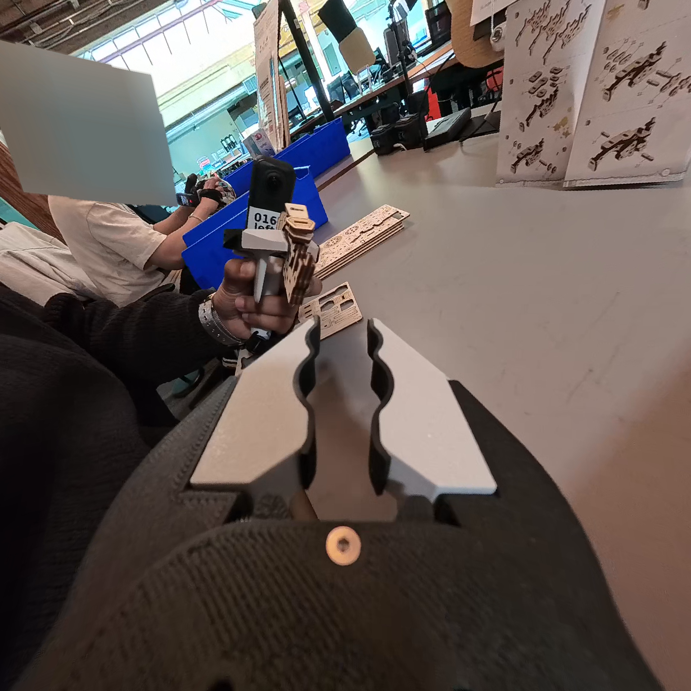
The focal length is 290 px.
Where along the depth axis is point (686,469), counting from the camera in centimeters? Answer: Approximately 12.7 cm
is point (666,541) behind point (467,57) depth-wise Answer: No
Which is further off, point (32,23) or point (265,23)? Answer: Point (32,23)
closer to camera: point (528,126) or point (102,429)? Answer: Point (102,429)
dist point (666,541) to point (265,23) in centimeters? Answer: Approximately 164.1 cm
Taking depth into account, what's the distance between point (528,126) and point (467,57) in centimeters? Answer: Approximately 12.8 cm
